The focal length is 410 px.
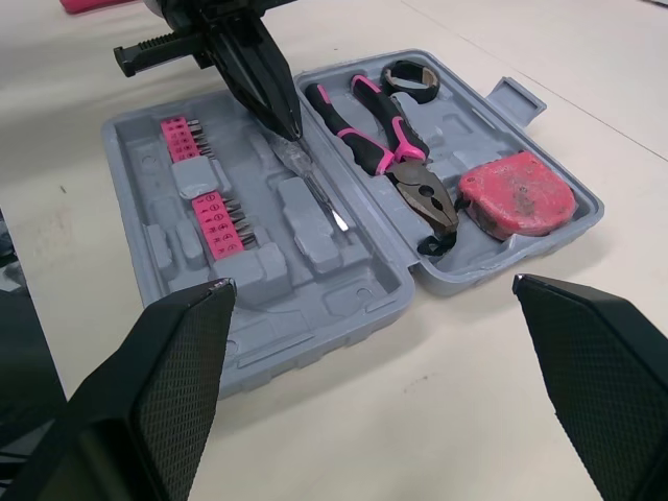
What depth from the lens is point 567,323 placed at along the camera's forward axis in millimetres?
80

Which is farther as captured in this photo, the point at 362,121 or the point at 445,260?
the point at 362,121

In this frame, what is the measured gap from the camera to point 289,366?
0.585ft

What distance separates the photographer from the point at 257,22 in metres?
0.227

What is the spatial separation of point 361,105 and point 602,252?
183mm

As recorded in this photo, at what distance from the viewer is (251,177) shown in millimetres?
248

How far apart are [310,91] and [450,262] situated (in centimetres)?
16.3

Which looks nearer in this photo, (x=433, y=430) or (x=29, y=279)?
(x=433, y=430)

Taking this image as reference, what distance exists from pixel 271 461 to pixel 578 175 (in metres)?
0.258

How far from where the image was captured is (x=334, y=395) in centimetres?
17.8

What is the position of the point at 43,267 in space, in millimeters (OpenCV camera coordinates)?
(-157, 6, 216)

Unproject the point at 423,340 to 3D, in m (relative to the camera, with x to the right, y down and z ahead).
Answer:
(0.041, 0.041, 0.195)

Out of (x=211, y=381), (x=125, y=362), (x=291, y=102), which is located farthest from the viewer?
(x=291, y=102)

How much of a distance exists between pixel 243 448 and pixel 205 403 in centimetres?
9.6

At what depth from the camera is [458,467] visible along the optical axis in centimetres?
16.3

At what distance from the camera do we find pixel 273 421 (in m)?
0.170

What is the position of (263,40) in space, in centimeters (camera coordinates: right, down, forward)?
(-4.1, -12.2, 22.8)

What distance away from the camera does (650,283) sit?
0.219 metres

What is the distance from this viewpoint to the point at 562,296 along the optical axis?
8.1cm

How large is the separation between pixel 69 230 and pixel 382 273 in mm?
179

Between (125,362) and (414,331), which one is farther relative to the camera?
(414,331)

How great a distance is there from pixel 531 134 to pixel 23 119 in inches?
14.56

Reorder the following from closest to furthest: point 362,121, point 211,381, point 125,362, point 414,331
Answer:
point 125,362
point 211,381
point 414,331
point 362,121
